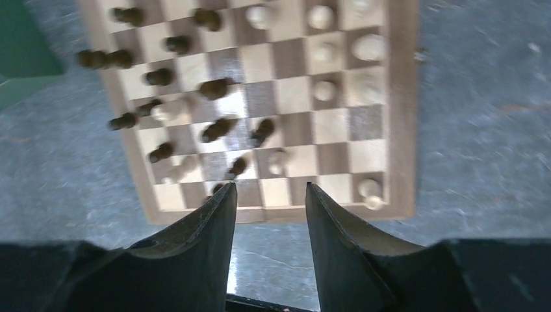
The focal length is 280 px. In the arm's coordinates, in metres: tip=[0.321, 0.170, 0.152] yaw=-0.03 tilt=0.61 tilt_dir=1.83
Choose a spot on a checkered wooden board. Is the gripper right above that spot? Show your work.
Checkered wooden board: pixel (331, 133)
Going straight down, the gripper lands at: (296, 138)
Gap right in the picture ~ 0.032 m
Gap up in the picture ~ 0.005 m
Picture right, in the arm's axes = (cos(yaw), sin(yaw)) = (cos(-0.03), sin(-0.03)) = (1.000, -0.030)
Picture up, in the arm's axes = (-sin(yaw), cos(yaw)) = (0.030, 1.000)
Move = gap right * picture right + gap up * picture up = 0.032 * (1.000, -0.030) + 0.005 * (0.030, 1.000) = (0.032, 0.004) m
Target = tip + move = (0.321, 0.170) + (0.032, 0.004) = (0.353, 0.174) m
Distance to move = sqrt(0.032**2 + 0.004**2) = 0.032 m
Lined up (within 0.02 m)? 0.032 >= 0.02, so no
